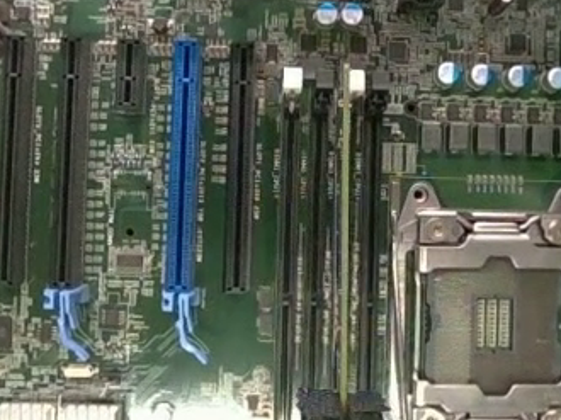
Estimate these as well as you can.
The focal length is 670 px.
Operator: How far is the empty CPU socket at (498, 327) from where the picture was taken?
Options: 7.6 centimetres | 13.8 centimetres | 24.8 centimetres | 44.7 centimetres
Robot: 24.8 centimetres
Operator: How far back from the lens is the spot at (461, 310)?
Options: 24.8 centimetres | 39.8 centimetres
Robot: 24.8 centimetres
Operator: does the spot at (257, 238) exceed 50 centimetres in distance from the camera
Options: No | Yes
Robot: No
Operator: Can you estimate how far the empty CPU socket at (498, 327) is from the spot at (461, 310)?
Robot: 1.5 centimetres
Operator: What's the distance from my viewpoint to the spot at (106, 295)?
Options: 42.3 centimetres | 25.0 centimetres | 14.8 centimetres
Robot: 25.0 centimetres
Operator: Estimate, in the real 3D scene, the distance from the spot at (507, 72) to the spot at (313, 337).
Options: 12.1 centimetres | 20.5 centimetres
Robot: 12.1 centimetres
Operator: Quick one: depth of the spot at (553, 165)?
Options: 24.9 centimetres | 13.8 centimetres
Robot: 24.9 centimetres
